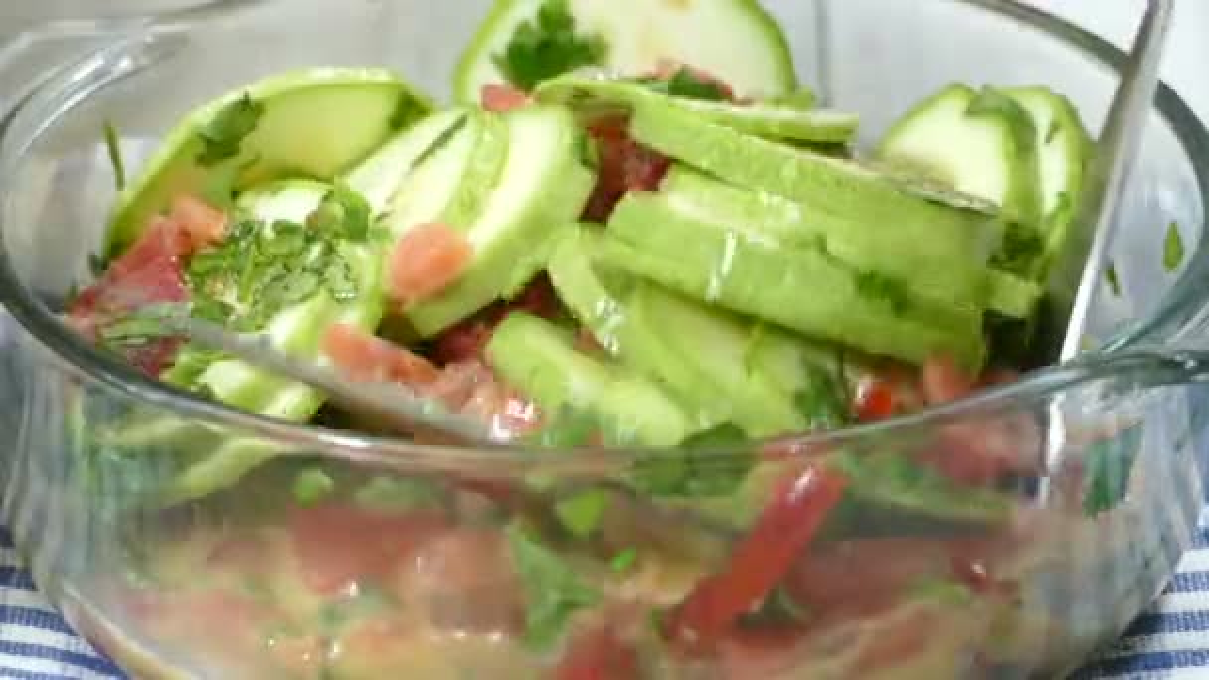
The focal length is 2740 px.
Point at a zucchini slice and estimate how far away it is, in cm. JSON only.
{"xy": [267, 140], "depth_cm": 46.6}
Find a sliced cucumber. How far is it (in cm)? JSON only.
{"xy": [784, 287], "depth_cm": 38.9}
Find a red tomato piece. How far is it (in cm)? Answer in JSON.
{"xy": [758, 559], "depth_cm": 35.5}
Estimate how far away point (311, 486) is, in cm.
35.8
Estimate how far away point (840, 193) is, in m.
0.40
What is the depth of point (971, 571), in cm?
36.8
